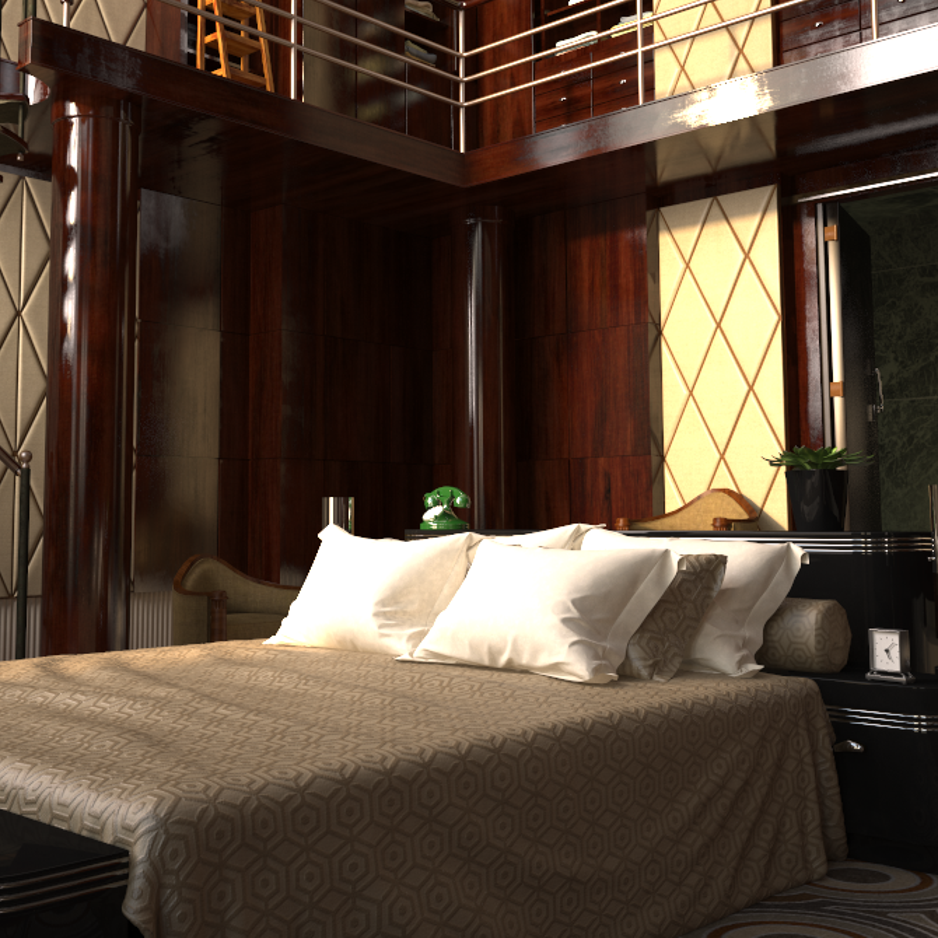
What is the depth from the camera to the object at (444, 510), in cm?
381.3
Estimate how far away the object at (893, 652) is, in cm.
250.0
